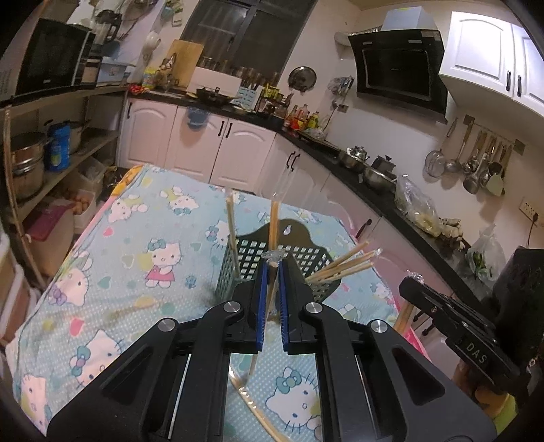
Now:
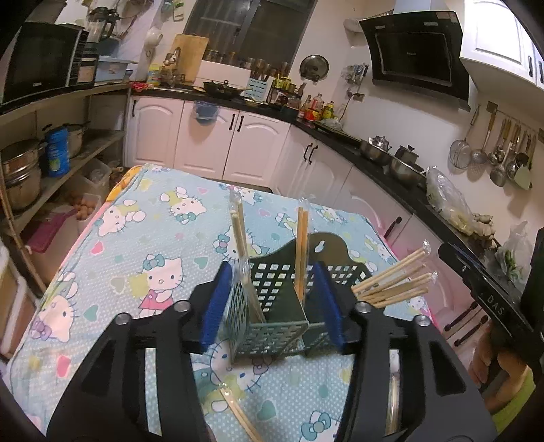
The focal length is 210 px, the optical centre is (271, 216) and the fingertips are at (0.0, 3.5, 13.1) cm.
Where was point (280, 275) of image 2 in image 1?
[258, 251]
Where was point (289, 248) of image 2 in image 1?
[264, 229]
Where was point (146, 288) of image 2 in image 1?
[150, 264]
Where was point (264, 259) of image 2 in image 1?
[246, 237]
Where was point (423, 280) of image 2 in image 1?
[370, 255]
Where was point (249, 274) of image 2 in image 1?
[235, 248]
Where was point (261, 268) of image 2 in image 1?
[244, 244]
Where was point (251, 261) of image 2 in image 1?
[237, 238]
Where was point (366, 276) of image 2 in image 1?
[328, 262]
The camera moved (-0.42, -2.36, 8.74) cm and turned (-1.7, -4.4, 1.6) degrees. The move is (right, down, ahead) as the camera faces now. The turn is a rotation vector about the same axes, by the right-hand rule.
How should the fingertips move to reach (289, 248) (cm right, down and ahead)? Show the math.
Same point in image 1: (264, 229)
Lens distortion: small
Without the rotation = (264, 229) rotated by (1.7, 4.4, -1.6) degrees = (280, 223)
Parallax in y = 223 - 248 = -25 px
Pixels from centre = 223 - 216 = 7 px
Depth = (focal length * move down - pixels from centre * move ahead) / parallax = (210 * (-2.36) - 7 * 8.74) / (-25) = (-495.6 - 61.18) / (-25) = -556.78 / (-25) = 22.3 cm
Right of the camera = (x - centre x) * depth / focal length = (289 - 271) * 22.3 / 210 = 1.9 cm
Down from the camera = (y - centre y) * depth / focal length = (248 - 216) * 22.3 / 210 = 3.4 cm
Offset = (right, down, depth) - fingertips = (1.9, 3.4, 22.3) - (0.0, 3.5, 13.1) = (1.9, -0.1, 9.2) cm
Between the fingers? no
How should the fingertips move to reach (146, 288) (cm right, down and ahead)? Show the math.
Same point in image 1: (150, 264)
Lens distortion: too large to triangulate
Depth by eye: about 24.8 cm
Right of the camera: about -17.9 cm
Down from the camera: about 10.3 cm
Offset = (right, down, depth) - fingertips = (-17.9, 10.3, 24.8) - (0.0, 3.5, 13.1) = (-17.9, 6.8, 11.7) cm
Between the fingers? no
